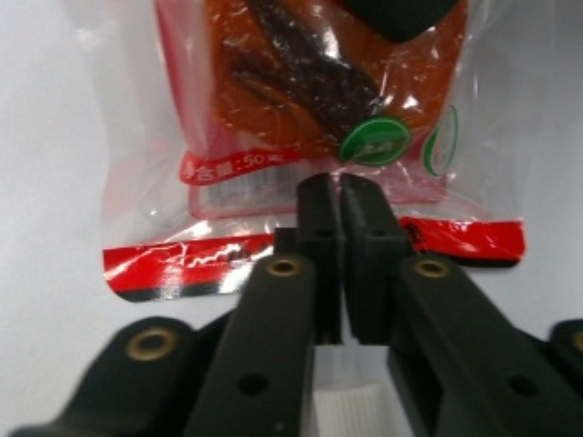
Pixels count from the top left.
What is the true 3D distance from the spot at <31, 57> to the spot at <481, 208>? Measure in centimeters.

15.1 centimeters

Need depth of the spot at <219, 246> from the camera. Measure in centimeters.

9.9 centimeters

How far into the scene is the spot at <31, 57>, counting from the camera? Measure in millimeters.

134 millimeters

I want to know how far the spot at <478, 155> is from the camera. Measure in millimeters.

120 millimeters

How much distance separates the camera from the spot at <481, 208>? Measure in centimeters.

11.0 centimeters

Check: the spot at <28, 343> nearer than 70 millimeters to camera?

no

